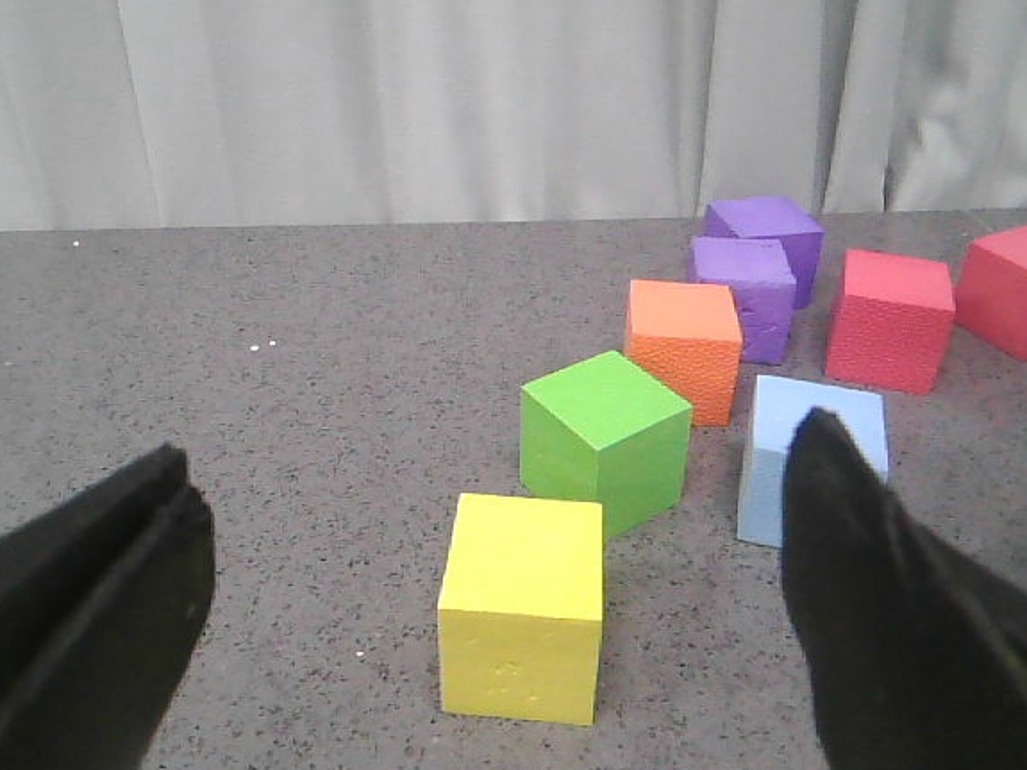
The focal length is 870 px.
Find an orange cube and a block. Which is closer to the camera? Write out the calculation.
Orange cube: at (684, 333), depth ~ 47.8 cm
Block: at (522, 588), depth ~ 32.5 cm
Depths: 32.5 < 47.8
Closer to the camera: block
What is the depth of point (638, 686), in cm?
36.2
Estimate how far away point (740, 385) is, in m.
0.542
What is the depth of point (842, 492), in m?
0.091
